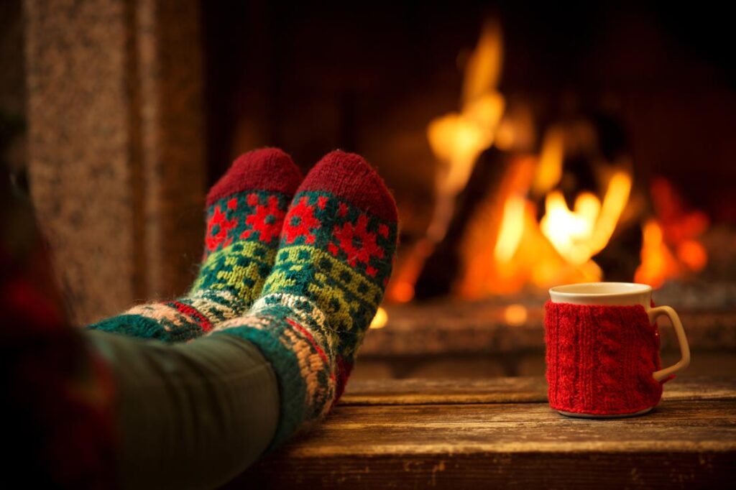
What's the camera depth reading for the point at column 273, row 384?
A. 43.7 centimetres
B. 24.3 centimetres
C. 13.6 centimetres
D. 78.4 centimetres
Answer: D
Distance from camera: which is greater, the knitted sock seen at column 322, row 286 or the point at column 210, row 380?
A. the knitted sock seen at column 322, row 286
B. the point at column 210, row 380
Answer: A
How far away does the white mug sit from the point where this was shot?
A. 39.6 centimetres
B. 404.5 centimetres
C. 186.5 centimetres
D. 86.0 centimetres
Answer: D
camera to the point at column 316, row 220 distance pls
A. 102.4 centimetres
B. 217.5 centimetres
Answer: A
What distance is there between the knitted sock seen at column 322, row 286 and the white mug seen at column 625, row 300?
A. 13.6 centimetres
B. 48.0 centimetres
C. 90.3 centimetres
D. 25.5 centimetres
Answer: D
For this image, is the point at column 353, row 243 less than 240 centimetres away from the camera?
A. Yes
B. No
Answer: A
